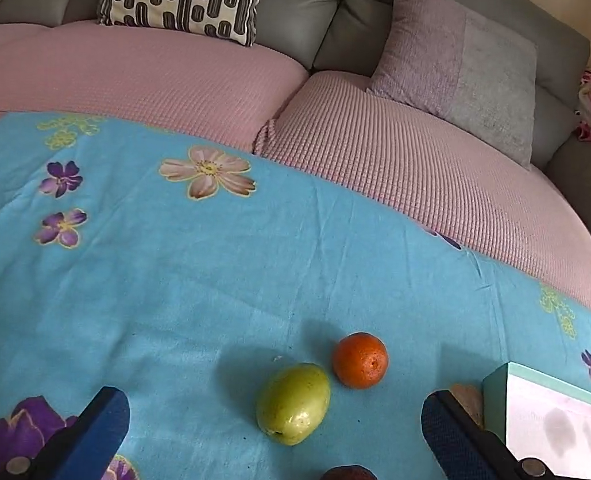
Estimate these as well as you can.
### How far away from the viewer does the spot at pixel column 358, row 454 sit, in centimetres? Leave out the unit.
17.7

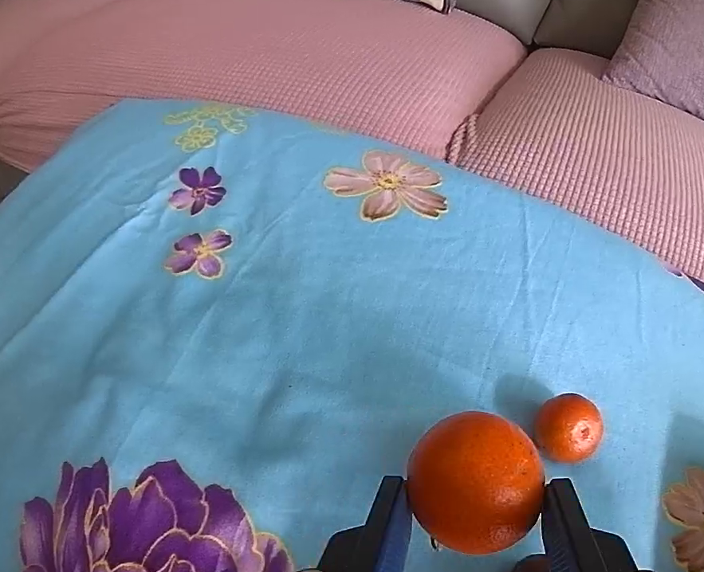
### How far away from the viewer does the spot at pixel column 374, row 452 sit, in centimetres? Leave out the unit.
21.9

